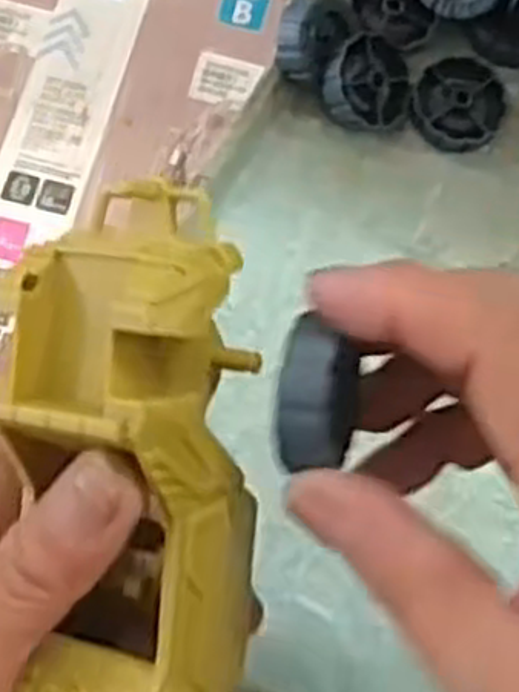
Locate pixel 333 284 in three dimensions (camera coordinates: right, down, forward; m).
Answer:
(0.018, -0.015, 0.267)

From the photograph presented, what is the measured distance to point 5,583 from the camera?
0.27 m

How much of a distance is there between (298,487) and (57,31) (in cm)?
26.8

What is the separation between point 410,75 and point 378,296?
21.5cm

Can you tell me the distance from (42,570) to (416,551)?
0.277 feet

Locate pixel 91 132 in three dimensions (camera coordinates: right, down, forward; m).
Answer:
(-0.069, -0.087, 0.447)

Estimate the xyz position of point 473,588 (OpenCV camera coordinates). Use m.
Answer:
(0.046, 0.051, 0.254)

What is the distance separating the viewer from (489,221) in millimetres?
442

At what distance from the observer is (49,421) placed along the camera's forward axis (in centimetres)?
26.2

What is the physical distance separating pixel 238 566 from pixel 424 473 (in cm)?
5.5

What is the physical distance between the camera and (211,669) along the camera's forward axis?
0.937 feet

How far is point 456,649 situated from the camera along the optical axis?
0.25 m

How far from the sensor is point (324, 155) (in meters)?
0.44

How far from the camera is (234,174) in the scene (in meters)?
0.43

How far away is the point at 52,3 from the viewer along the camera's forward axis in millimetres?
460

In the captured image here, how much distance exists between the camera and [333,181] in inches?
17.36
